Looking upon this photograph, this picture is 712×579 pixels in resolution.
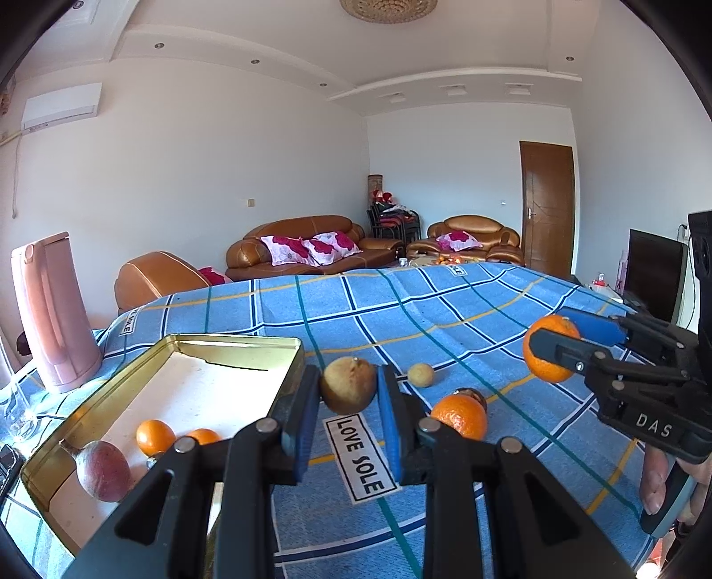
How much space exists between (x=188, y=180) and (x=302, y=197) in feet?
5.092

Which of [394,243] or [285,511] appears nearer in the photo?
[285,511]

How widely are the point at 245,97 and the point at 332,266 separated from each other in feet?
7.347

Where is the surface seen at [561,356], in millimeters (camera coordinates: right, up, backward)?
(118, -28, -114)

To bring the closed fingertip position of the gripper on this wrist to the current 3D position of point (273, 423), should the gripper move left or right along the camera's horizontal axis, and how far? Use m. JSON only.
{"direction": "left", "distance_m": 0.023}

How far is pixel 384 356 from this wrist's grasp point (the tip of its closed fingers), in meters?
0.206

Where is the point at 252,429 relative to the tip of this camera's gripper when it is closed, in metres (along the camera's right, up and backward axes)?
(-0.029, -0.003, 0.057)

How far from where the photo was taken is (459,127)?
334.2cm

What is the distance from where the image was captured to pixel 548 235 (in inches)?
125.14

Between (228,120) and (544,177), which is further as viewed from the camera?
(544,177)

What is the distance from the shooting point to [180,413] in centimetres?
22.4

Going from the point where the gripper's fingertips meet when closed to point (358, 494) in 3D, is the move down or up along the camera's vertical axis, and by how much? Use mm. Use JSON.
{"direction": "down", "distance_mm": 97}

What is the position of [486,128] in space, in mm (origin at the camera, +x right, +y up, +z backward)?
(2109, 2691, -3123)

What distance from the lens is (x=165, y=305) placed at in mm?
386

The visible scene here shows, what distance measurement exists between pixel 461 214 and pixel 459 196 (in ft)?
0.905

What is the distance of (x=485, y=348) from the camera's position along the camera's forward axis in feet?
1.079

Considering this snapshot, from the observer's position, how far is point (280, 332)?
0.372m

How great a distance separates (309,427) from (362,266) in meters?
2.763

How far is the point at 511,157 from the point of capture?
3090 mm

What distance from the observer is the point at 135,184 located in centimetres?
163.5

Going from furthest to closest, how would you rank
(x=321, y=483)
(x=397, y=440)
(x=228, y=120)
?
(x=228, y=120)
(x=321, y=483)
(x=397, y=440)

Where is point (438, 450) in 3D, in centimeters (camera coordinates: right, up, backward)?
(2.5, -4.1, -6.6)

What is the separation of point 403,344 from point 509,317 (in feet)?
0.648

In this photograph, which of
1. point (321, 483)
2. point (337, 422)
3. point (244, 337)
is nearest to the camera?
point (321, 483)

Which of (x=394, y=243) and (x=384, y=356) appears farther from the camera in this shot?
(x=394, y=243)

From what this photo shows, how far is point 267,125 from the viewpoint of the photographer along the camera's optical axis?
259.8cm

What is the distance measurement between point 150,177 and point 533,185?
4.732 metres
